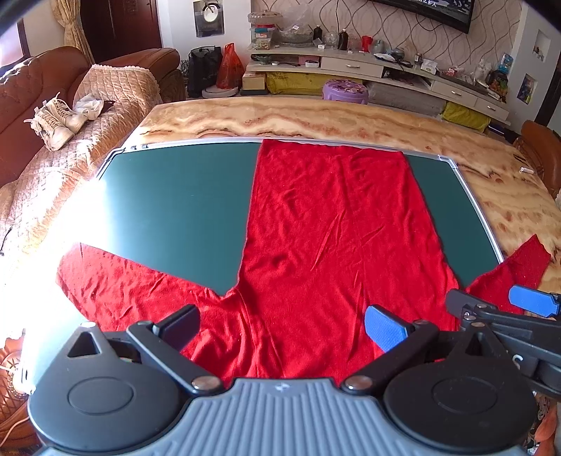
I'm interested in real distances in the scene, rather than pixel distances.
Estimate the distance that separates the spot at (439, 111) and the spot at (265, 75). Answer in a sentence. The estimated distance from the spot at (265, 75) to the spot at (439, 111) is 58 inches.
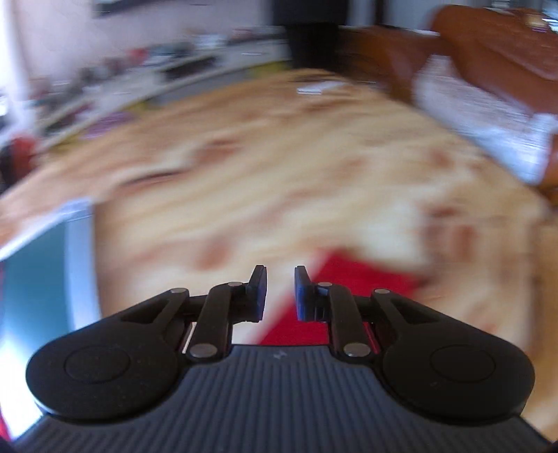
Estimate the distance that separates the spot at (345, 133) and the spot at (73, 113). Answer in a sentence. The estimated distance from the spot at (73, 113) to the spot at (345, 133) is 71 inches.
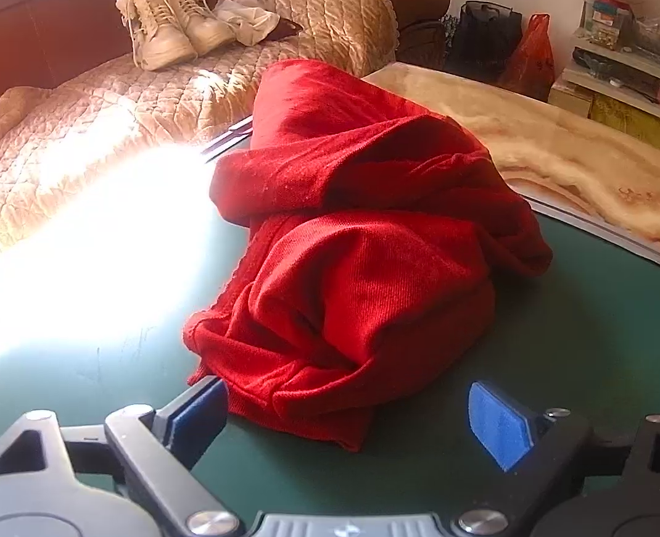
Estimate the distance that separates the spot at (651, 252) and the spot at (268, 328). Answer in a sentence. The estimated distance from the spot at (268, 328) to the spot at (651, 252) is 11 inches.
